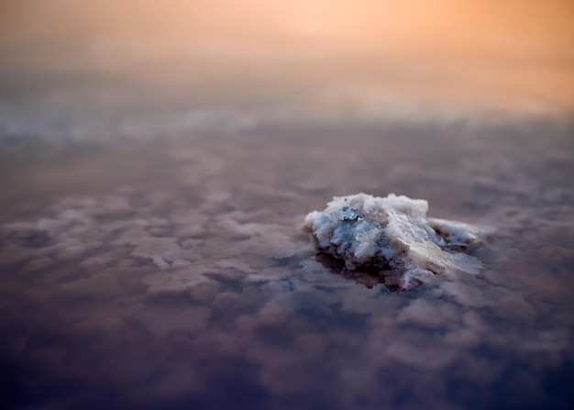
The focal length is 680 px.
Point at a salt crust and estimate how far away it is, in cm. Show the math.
Position in the image: (392, 238)
Endpoints: (304, 220), (479, 262)
Apparent size = sqrt((479 - 304)**2 + (262 - 220)**2) = 180 px
Actual size ~ 12.0 cm
Depth = focal length * actual size / apparent size = 680 * 12.0 / 180 = 45.3 cm
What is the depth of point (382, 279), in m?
0.425
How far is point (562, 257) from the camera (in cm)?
45.1
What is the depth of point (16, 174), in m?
0.603
